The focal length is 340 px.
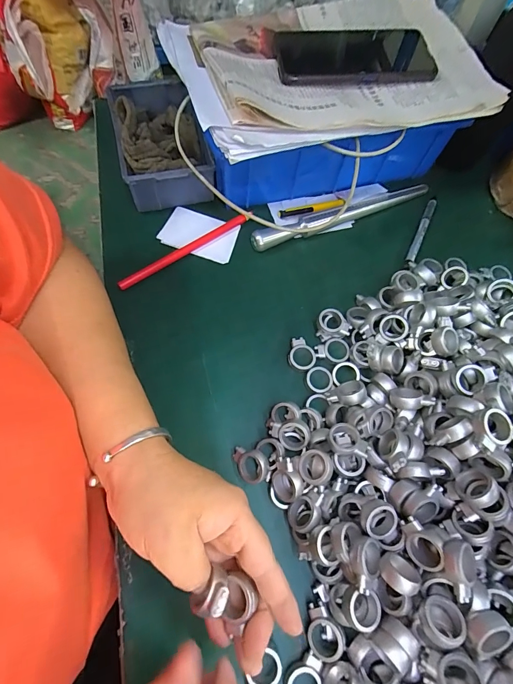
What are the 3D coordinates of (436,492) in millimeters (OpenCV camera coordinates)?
(132, 110, 250)

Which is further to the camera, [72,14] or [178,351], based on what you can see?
[72,14]

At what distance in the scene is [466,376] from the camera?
294mm

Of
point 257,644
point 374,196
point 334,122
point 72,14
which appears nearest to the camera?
point 257,644

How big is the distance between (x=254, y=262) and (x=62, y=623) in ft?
1.100

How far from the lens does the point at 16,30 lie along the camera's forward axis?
4.500 ft

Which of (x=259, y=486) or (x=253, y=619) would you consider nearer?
(x=253, y=619)

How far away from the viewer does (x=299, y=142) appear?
30.7 centimetres

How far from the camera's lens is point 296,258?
1.275 ft

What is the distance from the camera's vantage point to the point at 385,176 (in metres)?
0.416

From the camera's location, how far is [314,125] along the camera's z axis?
31.2cm

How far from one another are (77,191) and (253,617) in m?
1.672

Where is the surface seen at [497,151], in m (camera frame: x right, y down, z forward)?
(0.301, -0.237, 0.428)

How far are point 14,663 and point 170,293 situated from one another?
290 millimetres

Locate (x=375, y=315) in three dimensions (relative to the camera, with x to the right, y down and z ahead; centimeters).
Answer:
(11.5, -2.5, 33.2)

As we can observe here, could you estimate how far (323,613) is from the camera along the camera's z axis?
25.2 cm

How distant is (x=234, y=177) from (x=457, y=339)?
0.270 metres

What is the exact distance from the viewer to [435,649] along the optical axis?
22.5cm

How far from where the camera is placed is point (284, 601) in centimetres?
19.8

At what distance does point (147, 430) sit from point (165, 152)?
0.294 metres

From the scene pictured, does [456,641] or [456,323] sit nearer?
[456,641]

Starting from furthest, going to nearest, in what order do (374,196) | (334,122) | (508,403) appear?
(374,196)
(334,122)
(508,403)

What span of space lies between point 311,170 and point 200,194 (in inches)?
5.03
